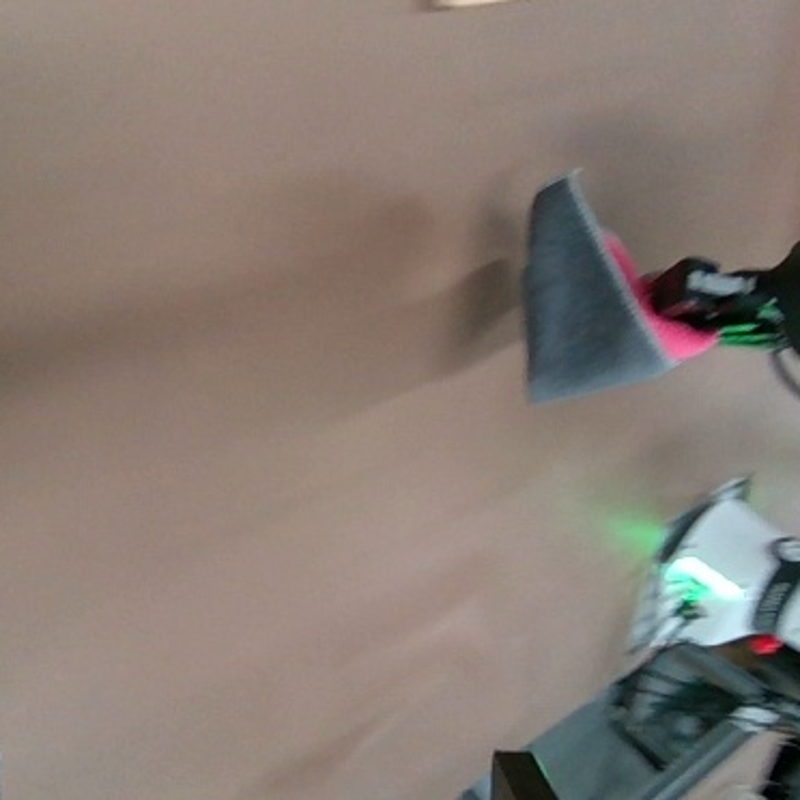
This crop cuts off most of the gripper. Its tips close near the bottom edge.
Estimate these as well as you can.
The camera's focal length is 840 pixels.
**Question:** What would it take, sideways and vertically, for the arm to point at the cloth at (588, 293)?
A: right: 0.194 metres and down: 0.131 metres
B: left: 0.194 metres and down: 0.131 metres
C: right: 0.194 metres and up: 0.131 metres
D: left: 0.194 metres and up: 0.131 metres
**Answer:** C: right: 0.194 metres and up: 0.131 metres

**Question:** Project the fingertip-to-cloth at (588, 293) vector onto the approach axis: how long is it?
A: 0.383 metres
B: 0.245 metres
C: 0.599 metres
**Answer:** A: 0.383 metres

